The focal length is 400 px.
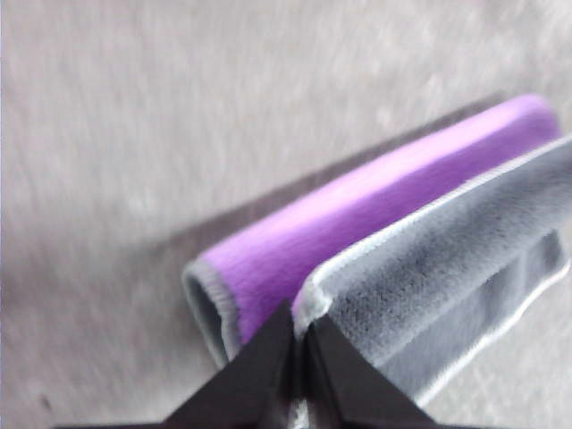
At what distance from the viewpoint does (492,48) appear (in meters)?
0.259

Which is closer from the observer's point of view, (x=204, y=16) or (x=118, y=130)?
(x=118, y=130)

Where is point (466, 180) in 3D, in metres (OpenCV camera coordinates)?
(0.086, -0.017, 0.208)

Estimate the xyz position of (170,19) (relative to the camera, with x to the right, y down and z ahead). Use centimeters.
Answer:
(-5.0, -7.6, 16.0)

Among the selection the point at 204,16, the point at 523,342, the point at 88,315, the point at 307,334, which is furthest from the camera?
the point at 523,342

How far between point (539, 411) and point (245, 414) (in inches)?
9.10

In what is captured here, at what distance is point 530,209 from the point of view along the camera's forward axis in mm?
203

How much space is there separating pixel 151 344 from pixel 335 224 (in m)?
0.083

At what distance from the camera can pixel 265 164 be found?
0.555 feet

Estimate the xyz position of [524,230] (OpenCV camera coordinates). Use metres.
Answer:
(0.111, 0.008, 0.199)

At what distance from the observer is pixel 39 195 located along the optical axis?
13.0 cm

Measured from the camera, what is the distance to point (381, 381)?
3.16 inches

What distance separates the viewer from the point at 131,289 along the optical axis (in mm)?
139

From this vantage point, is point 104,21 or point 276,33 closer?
point 104,21

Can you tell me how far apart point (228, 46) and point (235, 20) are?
0.013 m

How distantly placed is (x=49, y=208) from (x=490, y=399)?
0.723ft

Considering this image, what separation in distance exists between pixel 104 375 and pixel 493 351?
190 mm

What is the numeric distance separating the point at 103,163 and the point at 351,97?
0.115m

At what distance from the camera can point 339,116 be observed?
0.628ft

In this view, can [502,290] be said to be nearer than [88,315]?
No

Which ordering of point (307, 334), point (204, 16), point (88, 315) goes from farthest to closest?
1. point (204, 16)
2. point (88, 315)
3. point (307, 334)

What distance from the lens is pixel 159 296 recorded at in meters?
0.142

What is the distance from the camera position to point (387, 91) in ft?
0.685
